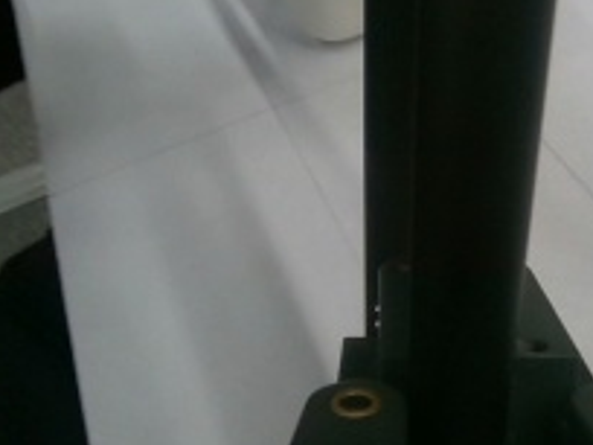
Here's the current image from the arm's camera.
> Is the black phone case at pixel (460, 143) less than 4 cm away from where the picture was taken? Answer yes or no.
no
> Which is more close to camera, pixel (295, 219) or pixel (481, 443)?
pixel (481, 443)
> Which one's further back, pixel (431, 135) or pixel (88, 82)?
pixel (88, 82)
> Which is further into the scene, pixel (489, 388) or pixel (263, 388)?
pixel (263, 388)
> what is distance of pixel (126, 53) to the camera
roughly 35.6 cm
